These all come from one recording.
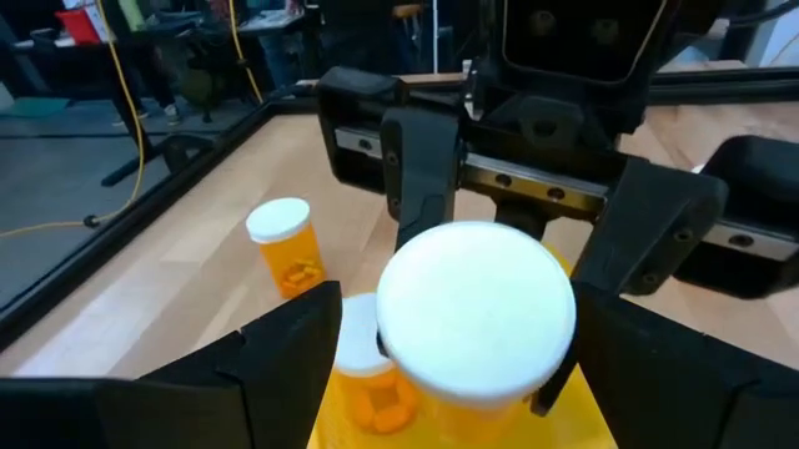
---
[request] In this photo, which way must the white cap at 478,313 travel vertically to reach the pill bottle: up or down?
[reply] up
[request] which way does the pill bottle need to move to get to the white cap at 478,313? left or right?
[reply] right
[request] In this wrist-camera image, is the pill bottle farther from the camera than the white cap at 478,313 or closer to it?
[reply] farther
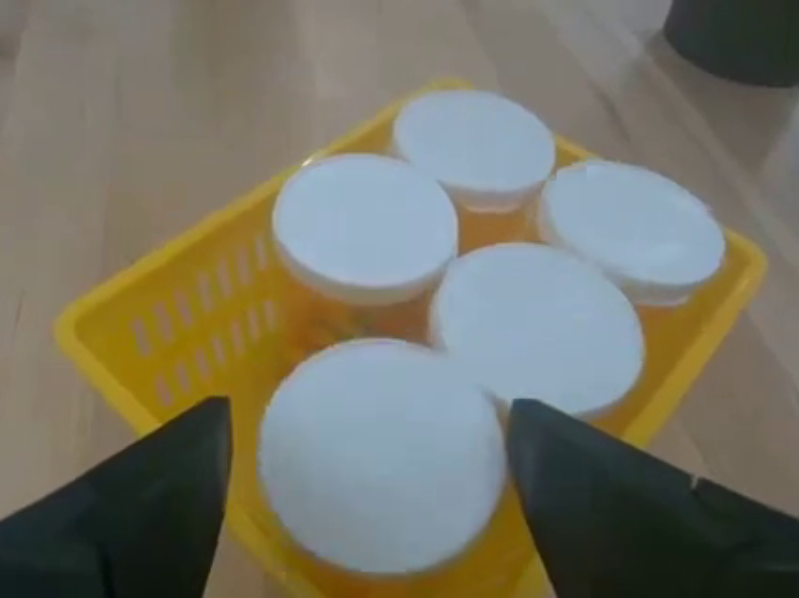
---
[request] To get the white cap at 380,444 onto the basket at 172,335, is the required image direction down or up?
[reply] up
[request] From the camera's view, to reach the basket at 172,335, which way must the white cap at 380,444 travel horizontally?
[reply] left
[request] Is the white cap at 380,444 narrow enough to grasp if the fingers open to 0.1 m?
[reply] yep
